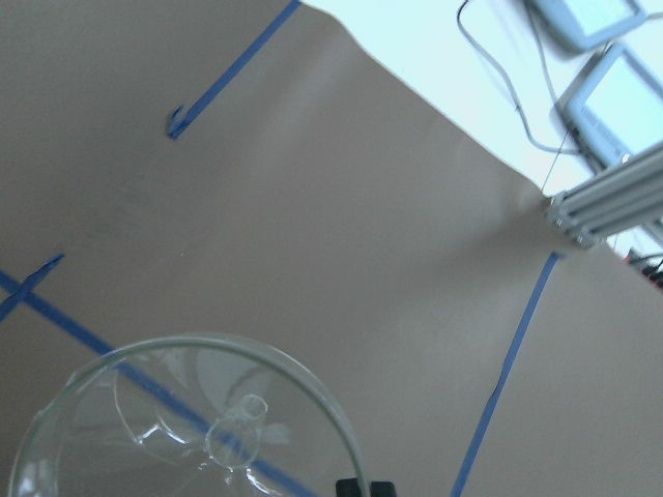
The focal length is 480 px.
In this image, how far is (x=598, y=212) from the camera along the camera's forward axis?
1.689 ft

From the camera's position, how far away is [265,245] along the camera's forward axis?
44.0 centimetres

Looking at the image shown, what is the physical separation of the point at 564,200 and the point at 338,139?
264 mm

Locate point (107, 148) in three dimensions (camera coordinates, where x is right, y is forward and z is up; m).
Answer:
(-0.195, 0.418, 0.089)

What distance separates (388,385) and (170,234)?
238mm

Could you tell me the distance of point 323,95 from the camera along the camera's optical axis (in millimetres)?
505

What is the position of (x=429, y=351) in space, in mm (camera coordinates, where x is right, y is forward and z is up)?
(94, 464, -97)

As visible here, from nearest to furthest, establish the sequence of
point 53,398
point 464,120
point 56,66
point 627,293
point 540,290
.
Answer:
point 53,398 → point 56,66 → point 540,290 → point 627,293 → point 464,120

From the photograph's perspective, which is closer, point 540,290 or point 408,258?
point 408,258

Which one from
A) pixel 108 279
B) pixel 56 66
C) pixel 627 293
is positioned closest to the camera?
pixel 108 279

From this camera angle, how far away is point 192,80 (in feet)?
1.516

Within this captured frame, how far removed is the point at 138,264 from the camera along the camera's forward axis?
1.314 feet

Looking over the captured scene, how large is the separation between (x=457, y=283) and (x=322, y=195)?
16.6cm

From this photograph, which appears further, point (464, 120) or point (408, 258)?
point (464, 120)

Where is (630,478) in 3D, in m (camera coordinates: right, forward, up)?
(0.312, 0.499, -0.239)

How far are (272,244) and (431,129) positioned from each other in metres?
0.232

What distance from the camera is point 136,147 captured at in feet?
1.400

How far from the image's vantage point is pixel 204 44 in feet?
1.565

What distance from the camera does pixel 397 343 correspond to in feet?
1.495

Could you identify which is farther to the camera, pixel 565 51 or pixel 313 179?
pixel 565 51

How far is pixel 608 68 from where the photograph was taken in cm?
79.5

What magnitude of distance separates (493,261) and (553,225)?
0.101 m

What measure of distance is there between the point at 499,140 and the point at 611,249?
233 millimetres
